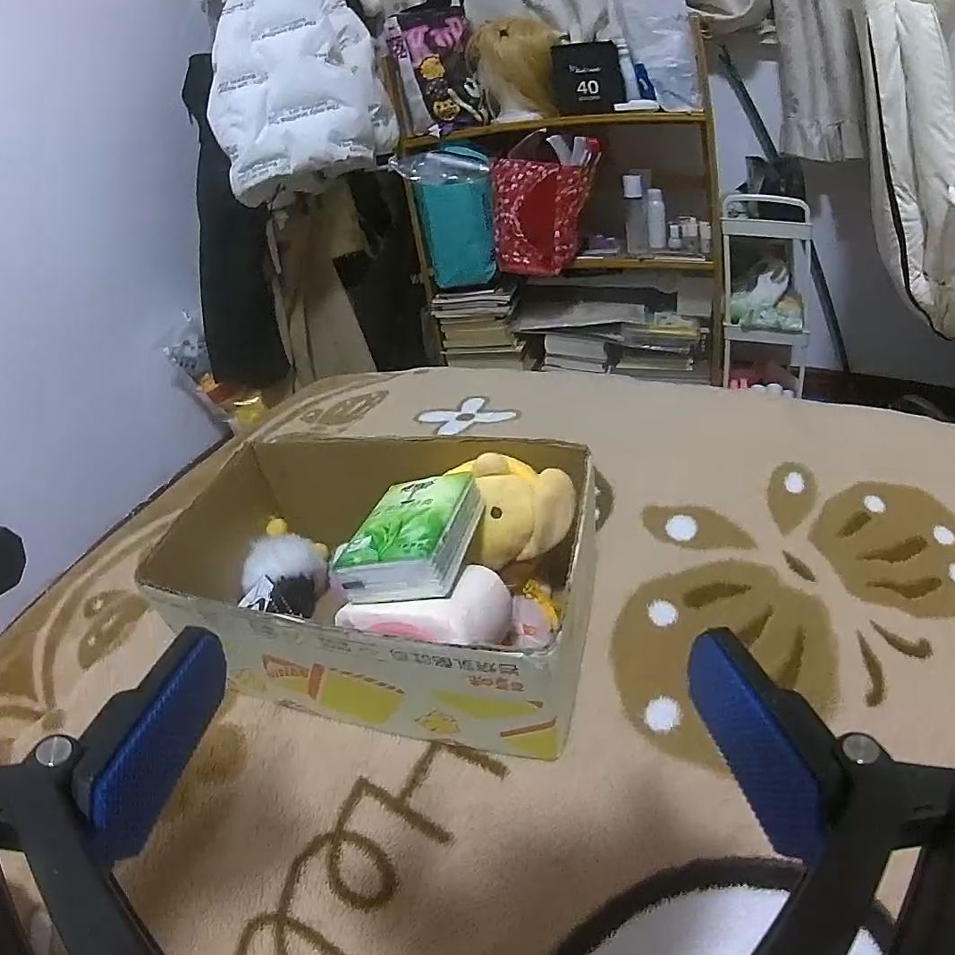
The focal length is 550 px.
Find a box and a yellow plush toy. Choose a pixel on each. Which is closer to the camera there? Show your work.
Box: at (495, 700), depth: about 23.9 cm
Yellow plush toy: at (530, 506), depth: about 30.5 cm
Compare the depths: 23.9 < 30.5
Answer: box
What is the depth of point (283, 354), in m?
1.28
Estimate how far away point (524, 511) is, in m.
0.30
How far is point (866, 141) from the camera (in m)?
0.77
